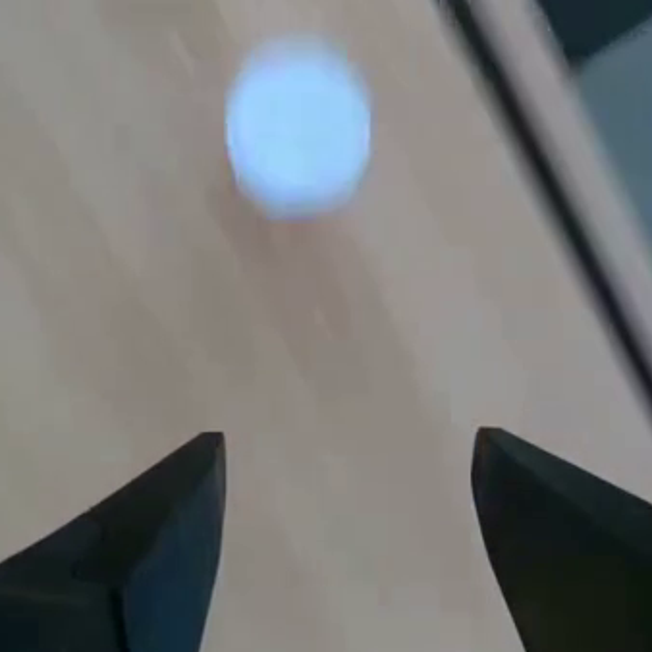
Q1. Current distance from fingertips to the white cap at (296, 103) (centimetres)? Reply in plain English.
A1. Straight-line range from the fingertips to the white cap at (296, 103): 6 cm.

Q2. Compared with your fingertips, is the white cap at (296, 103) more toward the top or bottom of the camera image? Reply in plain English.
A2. The white cap at (296, 103) is nearer the top of the camera image than the fingertips.

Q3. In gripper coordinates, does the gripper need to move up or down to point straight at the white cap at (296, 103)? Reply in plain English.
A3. In gripper coordinates, pointing straight at the white cap at (296, 103) requires the gripper to move up.

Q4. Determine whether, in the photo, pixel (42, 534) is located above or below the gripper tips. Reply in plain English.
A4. In the photo, pixel (42, 534) is below the gripper tips.

